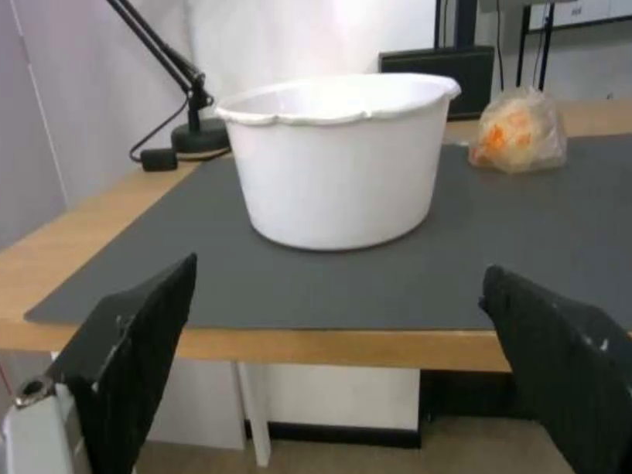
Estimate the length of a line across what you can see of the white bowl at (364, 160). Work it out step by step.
Real size ≈ 18.3 cm
Edge pixels: (239, 174), (440, 152)
Size in pixels = √((440 - 239)² + (174 - 152)²) = 202 px
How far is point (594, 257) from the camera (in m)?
0.283
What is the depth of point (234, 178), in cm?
53.3
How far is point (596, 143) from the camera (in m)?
0.497
